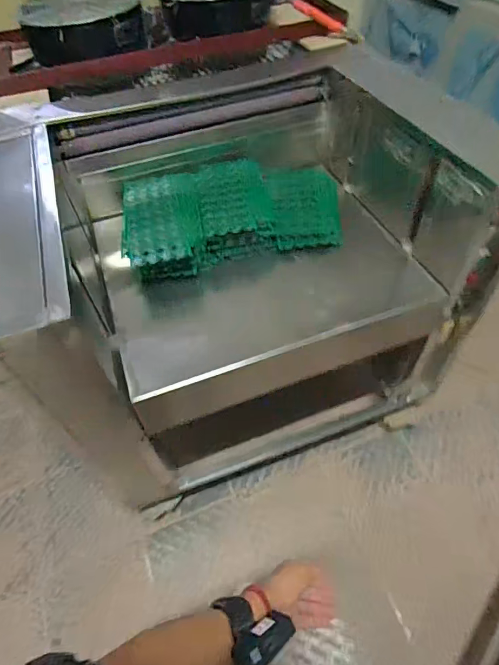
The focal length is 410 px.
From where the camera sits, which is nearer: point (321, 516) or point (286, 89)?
point (286, 89)

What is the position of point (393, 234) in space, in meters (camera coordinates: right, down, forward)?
(0.357, -0.243, 1.016)

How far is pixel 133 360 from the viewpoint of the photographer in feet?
2.882

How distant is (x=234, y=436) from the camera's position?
1333 millimetres

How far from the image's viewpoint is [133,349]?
2.881 feet

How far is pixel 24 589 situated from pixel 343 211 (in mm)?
1389

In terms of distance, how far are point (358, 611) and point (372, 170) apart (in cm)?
118.5

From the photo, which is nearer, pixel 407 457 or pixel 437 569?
pixel 437 569

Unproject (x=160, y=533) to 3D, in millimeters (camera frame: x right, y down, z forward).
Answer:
(-265, 598, 1218)

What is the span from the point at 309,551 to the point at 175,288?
88.6cm

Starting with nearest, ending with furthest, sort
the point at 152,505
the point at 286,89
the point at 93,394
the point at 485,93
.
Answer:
the point at 93,394 → the point at 286,89 → the point at 152,505 → the point at 485,93

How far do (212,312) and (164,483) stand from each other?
543 millimetres

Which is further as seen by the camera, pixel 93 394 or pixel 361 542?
pixel 361 542

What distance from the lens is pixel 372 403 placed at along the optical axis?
1378mm

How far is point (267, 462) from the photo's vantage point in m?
1.384

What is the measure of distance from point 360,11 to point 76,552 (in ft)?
6.676

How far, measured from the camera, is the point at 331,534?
1266 millimetres

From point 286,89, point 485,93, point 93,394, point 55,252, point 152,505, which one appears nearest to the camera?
point 55,252

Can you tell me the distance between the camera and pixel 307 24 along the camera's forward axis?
111.9 centimetres

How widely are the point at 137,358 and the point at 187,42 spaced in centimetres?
89.9

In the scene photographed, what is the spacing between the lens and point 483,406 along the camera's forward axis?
4.742 ft

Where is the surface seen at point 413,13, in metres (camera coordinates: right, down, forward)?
(0.806, -1.563, 2.018)

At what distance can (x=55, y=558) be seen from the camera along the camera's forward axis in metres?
1.222
